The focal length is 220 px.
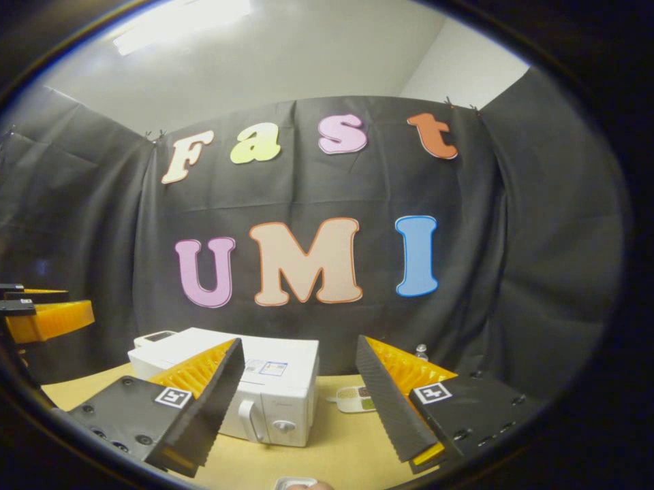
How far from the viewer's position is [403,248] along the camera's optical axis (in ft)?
2.370

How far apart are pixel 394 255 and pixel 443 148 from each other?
56.1cm

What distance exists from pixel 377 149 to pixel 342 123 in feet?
0.690

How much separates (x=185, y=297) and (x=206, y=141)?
83.7 cm

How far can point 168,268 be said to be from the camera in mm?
758

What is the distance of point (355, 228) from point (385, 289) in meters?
0.260

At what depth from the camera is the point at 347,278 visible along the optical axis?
72.4 cm

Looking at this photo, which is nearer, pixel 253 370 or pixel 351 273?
pixel 253 370

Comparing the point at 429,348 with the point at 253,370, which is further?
the point at 429,348

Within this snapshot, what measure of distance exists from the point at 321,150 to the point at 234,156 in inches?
14.65

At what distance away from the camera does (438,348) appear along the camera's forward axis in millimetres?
695

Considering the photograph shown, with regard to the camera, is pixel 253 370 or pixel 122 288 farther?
pixel 122 288

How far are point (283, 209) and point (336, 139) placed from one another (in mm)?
399

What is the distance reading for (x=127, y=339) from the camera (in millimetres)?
604

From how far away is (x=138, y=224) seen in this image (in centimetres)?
76.0

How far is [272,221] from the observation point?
75.7 cm

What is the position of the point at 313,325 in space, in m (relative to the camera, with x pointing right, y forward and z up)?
(-0.041, 0.723, -0.325)

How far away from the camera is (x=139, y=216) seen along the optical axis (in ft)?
2.498

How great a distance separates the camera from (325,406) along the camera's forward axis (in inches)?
19.76

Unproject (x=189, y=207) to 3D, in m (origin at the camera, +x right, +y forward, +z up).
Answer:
(-0.582, 0.780, 0.186)

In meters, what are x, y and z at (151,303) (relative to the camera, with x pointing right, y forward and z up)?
(-0.825, 0.747, -0.318)
